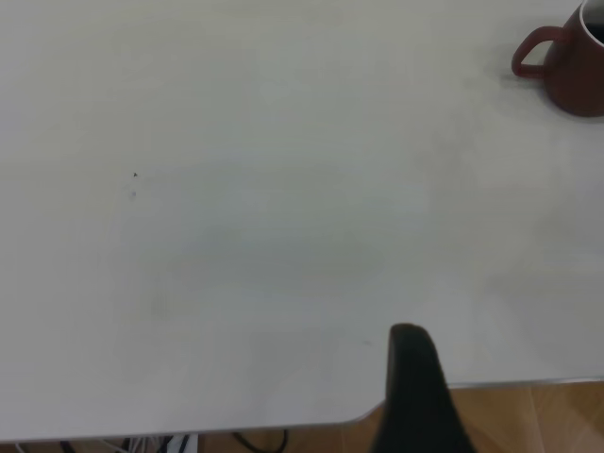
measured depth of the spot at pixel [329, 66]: 59cm
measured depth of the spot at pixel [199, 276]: 50cm
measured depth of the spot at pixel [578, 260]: 50cm
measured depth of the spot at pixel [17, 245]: 51cm
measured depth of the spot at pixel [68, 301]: 49cm
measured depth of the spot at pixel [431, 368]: 10cm
